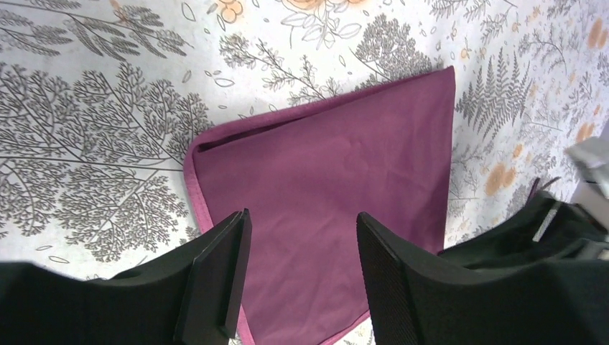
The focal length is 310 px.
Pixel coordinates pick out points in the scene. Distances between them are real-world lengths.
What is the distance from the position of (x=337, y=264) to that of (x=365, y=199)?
0.217ft

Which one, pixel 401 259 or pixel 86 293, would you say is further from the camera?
pixel 401 259

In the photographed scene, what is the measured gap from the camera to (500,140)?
15.15 inches

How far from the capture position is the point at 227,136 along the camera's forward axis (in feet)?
0.62

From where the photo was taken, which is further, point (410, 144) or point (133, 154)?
point (410, 144)

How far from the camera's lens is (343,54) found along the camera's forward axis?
0.711 feet

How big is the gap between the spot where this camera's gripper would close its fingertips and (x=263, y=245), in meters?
0.09

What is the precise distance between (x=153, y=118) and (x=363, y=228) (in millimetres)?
122

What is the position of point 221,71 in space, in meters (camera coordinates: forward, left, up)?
(0.175, 0.048, 0.059)

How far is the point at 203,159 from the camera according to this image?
0.18 metres

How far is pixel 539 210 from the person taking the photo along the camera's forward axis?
0.28 meters

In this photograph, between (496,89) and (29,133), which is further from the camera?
(496,89)

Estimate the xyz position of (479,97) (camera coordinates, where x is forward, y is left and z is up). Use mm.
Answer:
(329, -186, 84)

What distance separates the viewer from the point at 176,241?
7.56 inches

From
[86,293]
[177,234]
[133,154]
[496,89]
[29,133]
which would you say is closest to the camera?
[86,293]

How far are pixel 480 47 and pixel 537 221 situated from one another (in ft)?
0.57

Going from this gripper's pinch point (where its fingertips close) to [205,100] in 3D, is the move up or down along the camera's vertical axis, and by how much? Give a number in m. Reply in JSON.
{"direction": "up", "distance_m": 0.062}

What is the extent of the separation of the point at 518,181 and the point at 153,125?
0.50 metres

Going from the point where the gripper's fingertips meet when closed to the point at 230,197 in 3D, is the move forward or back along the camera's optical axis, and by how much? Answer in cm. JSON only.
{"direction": "forward", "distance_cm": 4.8}

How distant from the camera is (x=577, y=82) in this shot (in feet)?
1.52

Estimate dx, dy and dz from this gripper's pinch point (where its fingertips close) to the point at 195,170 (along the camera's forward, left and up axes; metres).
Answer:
(0.030, 0.062, 0.022)

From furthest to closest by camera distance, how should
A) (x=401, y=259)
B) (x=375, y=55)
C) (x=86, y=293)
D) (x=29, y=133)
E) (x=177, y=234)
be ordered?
1. (x=375, y=55)
2. (x=177, y=234)
3. (x=29, y=133)
4. (x=401, y=259)
5. (x=86, y=293)

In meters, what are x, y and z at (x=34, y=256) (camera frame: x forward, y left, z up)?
(0.153, 0.136, -0.041)

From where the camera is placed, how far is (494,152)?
387 mm

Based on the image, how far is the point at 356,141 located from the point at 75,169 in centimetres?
18.0

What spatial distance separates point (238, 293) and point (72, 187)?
10.3 centimetres

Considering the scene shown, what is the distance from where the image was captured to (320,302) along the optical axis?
289 millimetres
